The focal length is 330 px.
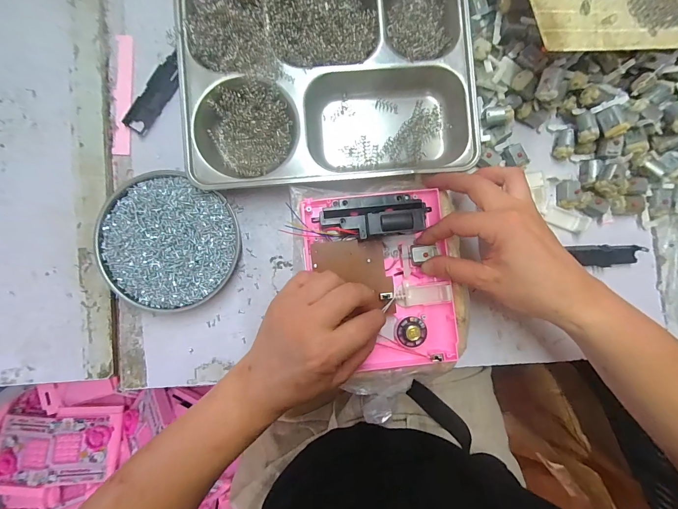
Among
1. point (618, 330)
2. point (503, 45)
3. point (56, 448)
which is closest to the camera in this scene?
point (618, 330)

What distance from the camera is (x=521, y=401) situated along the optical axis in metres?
0.729

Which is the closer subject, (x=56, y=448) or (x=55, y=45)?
(x=55, y=45)

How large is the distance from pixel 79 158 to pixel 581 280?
46.1 cm

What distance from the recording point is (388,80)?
347mm

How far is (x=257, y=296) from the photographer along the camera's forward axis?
345 mm

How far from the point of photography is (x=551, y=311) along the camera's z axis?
9.60 inches

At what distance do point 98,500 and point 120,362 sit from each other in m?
0.118

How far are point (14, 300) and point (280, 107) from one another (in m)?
0.322

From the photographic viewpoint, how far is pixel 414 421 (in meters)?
0.388

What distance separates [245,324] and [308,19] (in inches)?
12.08

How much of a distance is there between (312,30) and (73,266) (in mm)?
329

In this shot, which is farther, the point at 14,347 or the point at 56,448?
the point at 56,448

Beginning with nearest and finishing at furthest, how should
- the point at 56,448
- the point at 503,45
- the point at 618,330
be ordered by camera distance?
the point at 618,330 → the point at 503,45 → the point at 56,448

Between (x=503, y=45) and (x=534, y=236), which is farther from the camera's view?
(x=503, y=45)

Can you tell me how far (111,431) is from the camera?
29.14 inches

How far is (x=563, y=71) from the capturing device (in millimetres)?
314

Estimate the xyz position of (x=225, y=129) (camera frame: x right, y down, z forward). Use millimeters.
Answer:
(-114, -125, 331)

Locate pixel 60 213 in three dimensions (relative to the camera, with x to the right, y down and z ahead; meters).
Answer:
(-0.278, -0.040, 0.330)

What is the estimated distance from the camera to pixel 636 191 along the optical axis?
0.346 m

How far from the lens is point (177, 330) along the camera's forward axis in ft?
1.108

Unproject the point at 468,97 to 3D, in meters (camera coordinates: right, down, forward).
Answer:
(0.128, -0.154, 0.324)

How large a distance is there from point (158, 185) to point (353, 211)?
0.633 feet
